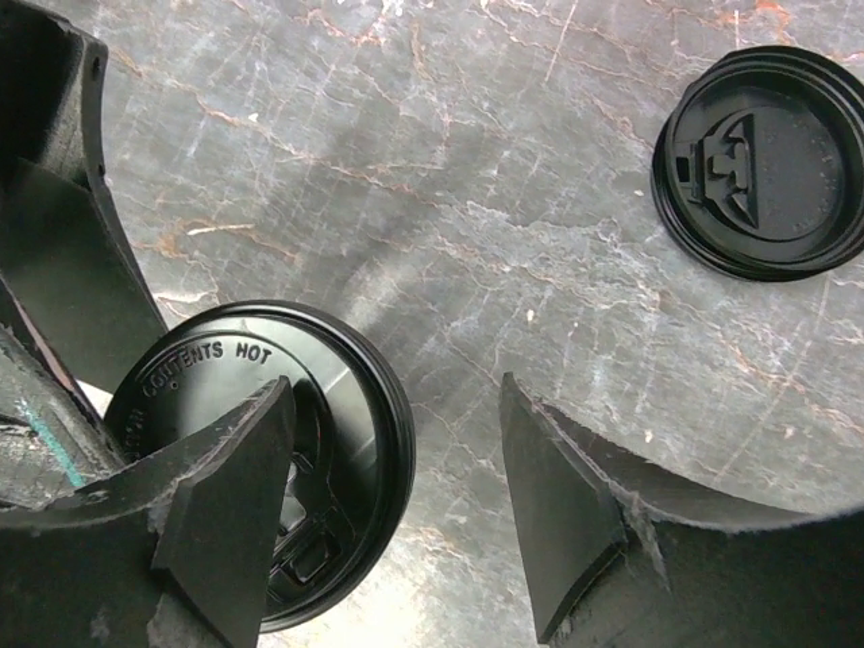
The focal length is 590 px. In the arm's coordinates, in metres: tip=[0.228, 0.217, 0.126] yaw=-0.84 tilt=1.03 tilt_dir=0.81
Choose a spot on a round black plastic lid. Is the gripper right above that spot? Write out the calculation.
Round black plastic lid: pixel (776, 151)
Where the gripper would land: (399, 392)
Error right in the image ~ 0.147 m
Error up in the image ~ 0.101 m
Image right, in the arm's axes = (cos(yaw), sin(yaw)) = (cos(-0.84), sin(-0.84)) = (0.667, -0.745)
Image up, in the arm's axes = (-sin(yaw), cos(yaw)) = (0.745, 0.667)
Move = error right * image right + error up * image up = 0.147 * (0.667, -0.745) + 0.101 * (0.745, 0.667) = (0.173, -0.042) m
New position = tip + move = (0.228, 0.217) + (0.173, -0.042) = (0.401, 0.175) m
Length of the move = sqrt(0.173**2 + (-0.042)**2) = 0.178 m
Lined up (within 0.02 m)? 0.178 >= 0.02, so no
